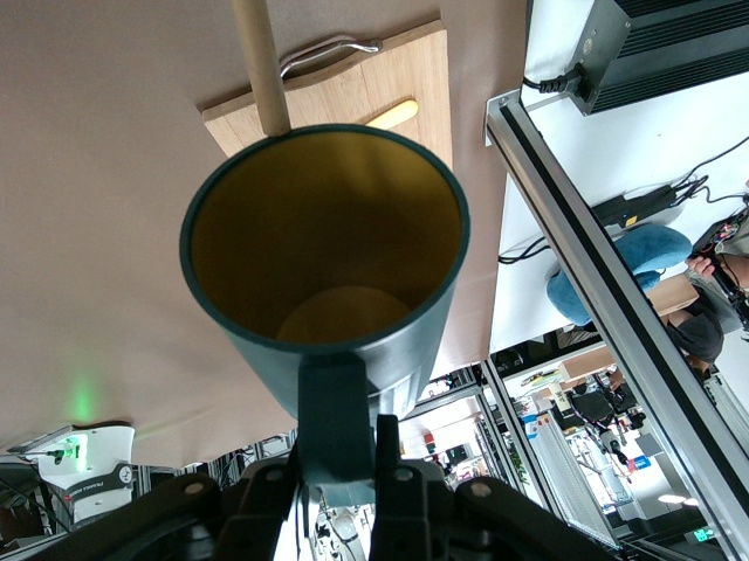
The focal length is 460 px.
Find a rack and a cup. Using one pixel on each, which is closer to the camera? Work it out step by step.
Rack: at (260, 60), depth ≈ 12.5 cm
Cup: at (322, 258), depth ≈ 17.1 cm
Comparison: 12.5 < 17.1
Answer: rack
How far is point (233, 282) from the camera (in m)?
0.140
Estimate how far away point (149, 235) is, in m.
0.542
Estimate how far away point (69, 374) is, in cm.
78.0
